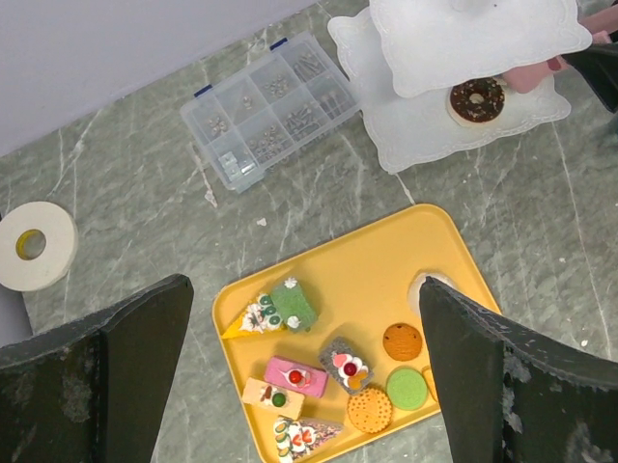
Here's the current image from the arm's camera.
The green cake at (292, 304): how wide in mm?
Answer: 35 mm
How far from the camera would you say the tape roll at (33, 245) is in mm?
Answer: 551 mm
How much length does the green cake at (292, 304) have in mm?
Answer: 59 mm
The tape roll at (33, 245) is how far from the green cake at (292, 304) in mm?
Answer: 369 mm
